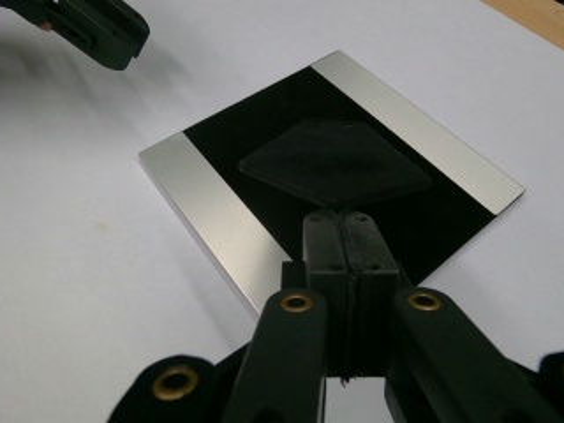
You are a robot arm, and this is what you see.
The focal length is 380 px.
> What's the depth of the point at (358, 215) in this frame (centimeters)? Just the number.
10.4
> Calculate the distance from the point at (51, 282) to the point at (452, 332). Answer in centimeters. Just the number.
19.3
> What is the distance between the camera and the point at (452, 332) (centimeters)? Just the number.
6.0
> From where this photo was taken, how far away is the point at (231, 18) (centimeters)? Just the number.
30.4
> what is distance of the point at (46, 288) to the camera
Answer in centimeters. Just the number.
19.1
